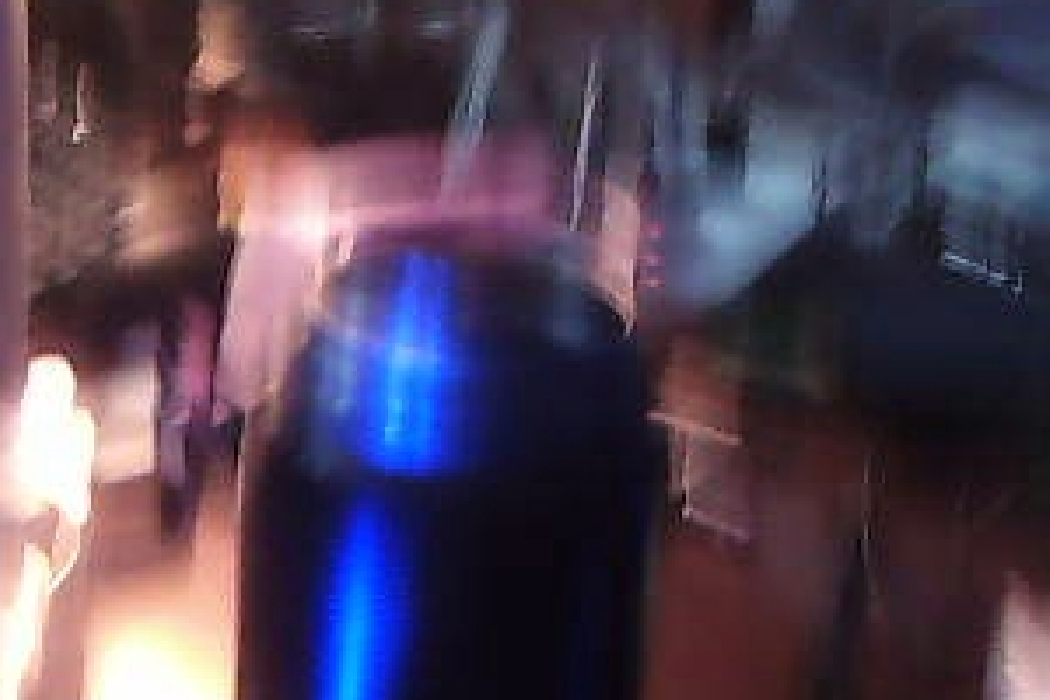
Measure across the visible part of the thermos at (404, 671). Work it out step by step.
Real size ≈ 5.7 cm
Edge pixels: (242, 658), (640, 690)
Size in the image = √((640 − 242)² + (690 − 658)²) = 399 px
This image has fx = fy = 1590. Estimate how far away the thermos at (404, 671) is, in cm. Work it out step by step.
Distance from the camera = focal length × real size / size in the image = 1590 × 5.7 / 399 = 22.7 cm
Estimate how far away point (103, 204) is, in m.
0.750
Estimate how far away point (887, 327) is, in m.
0.667
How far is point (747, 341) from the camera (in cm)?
70.7
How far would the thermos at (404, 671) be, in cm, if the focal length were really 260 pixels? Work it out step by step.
Distance from the camera = focal length × real size / size in the image = 260 × 5.7 / 399 = 3.7 cm
